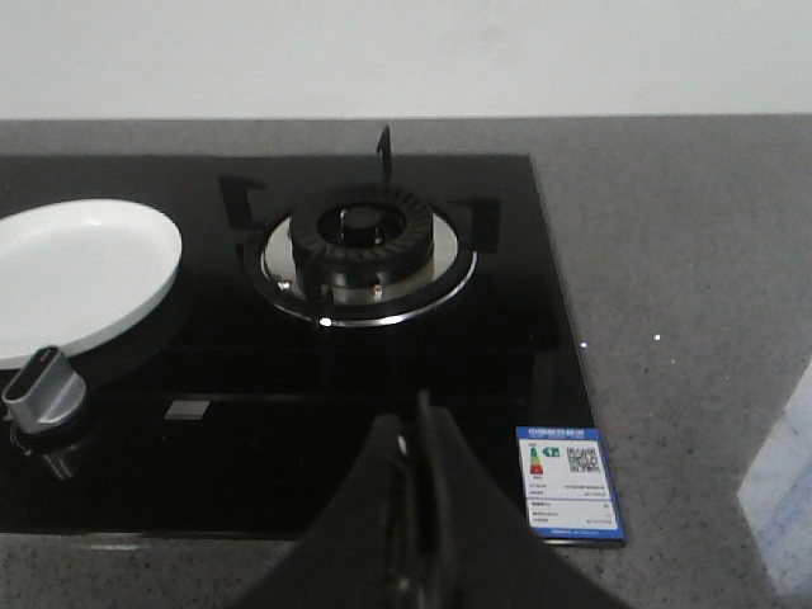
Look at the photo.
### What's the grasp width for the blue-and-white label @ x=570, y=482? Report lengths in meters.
0.047m

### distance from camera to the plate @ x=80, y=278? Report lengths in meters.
0.467m

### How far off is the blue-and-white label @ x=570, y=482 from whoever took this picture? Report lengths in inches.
13.0in

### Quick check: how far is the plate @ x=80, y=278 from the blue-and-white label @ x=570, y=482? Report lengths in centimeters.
37.1cm

